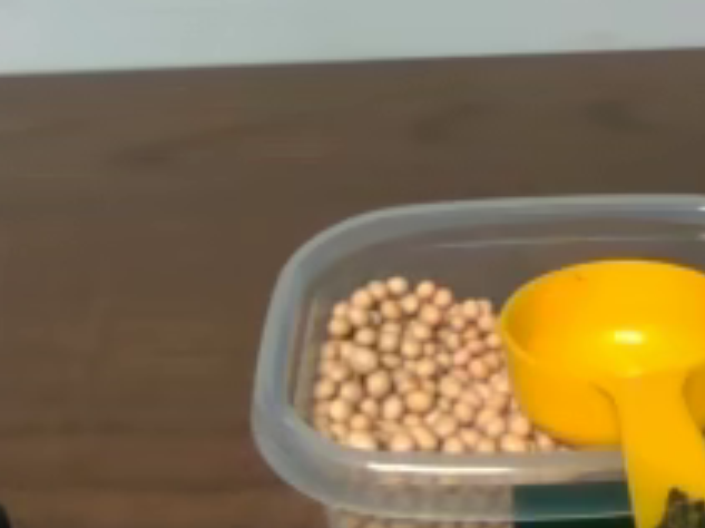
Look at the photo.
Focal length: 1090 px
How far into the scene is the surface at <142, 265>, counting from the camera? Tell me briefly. Looks like 46.2 centimetres.
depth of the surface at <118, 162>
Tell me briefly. Looks like 54.2 centimetres.
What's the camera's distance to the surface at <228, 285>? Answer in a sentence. I'd estimate 44.4 centimetres.
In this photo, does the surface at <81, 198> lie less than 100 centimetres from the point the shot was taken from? yes
